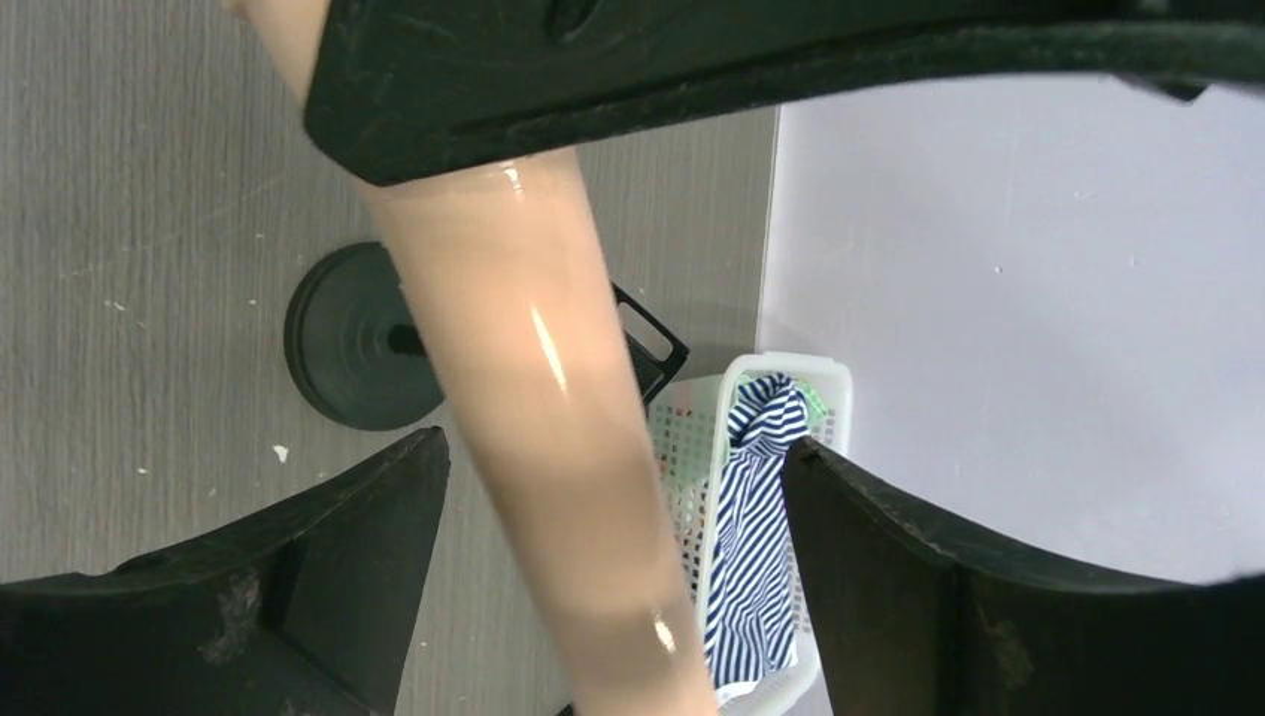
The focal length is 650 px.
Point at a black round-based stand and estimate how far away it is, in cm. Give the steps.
Location: (361, 373)
Edge pixels: (320, 261), (384, 430)
Span in the image = √((384 − 320)² + (430 − 261)²) = 181 px
Physical span ≈ 10.2 cm
Distance = focal length × physical span / span in the image = 650 × 10.2 / 181 = 36.6 cm
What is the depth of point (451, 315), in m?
0.097
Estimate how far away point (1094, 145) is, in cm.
56.3
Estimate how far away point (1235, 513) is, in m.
0.502
